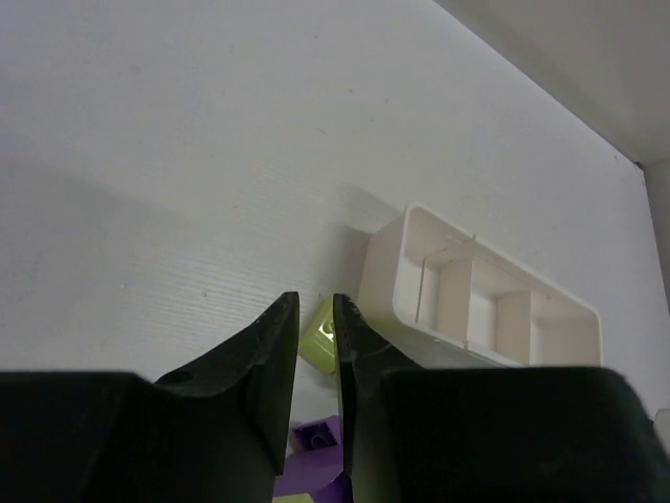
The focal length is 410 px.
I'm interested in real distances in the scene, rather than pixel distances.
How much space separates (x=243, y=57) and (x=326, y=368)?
0.259 metres

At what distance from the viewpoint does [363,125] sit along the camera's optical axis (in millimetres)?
394

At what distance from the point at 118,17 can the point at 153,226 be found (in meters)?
0.156

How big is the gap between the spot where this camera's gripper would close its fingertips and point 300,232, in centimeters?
18.1

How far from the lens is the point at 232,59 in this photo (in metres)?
0.330

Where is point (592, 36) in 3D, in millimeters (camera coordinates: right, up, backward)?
(361, 314, -575)

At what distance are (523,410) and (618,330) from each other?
672 millimetres

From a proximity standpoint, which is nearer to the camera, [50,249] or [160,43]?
[50,249]

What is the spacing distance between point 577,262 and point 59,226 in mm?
587

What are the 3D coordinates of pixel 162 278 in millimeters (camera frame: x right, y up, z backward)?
(-111, -13, -260)

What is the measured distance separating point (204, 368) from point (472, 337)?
359 mm

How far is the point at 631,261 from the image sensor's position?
659mm

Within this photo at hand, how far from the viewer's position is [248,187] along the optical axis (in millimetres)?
310

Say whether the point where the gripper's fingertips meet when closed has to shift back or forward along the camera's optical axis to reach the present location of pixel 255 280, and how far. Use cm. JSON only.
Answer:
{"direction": "forward", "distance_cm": 14.5}

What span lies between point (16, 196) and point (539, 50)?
0.671m

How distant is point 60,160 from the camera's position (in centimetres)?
24.4

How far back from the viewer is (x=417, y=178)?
1.368 feet

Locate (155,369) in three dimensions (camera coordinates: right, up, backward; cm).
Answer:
(-10.9, -6.7, -24.5)

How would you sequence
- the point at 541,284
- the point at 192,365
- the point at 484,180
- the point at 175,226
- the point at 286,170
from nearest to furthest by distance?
the point at 192,365, the point at 175,226, the point at 286,170, the point at 541,284, the point at 484,180

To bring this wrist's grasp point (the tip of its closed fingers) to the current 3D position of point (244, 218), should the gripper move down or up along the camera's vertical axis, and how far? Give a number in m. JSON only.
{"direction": "up", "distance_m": 0.045}

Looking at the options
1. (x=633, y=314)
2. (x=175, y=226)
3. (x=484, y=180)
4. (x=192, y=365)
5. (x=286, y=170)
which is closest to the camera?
(x=192, y=365)

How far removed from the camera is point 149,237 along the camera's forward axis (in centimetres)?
26.1

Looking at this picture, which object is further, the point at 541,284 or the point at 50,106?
the point at 541,284

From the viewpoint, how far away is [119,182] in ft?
0.853

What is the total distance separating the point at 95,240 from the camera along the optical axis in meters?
0.244

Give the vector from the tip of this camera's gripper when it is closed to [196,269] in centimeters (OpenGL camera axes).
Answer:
(-8.8, 0.8, -12.3)
